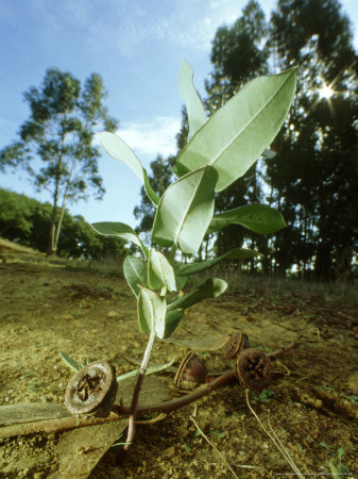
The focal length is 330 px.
the young eucalyptus plant major axis length: 15.1 cm.
the young eucalyptus plant grasp width: 7.5 cm.
the dried seed pod at pixel (91,390) aperture needed: 2.4 cm.
dist the young eucalyptus plant at pixel (194,202) to the dried seed pod at pixel (91,390): 8.5 cm.
